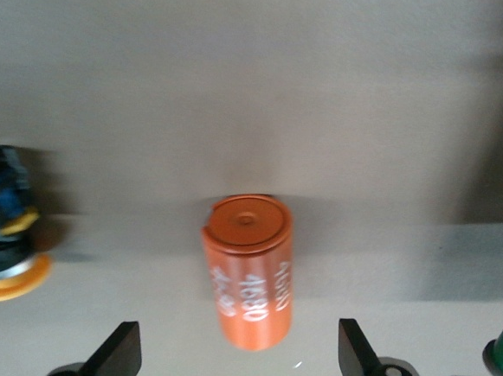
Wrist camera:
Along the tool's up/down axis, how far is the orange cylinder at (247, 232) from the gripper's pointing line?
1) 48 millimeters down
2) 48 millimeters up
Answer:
2) 48 millimeters up
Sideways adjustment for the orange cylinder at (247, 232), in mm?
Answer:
3 millimeters to the right
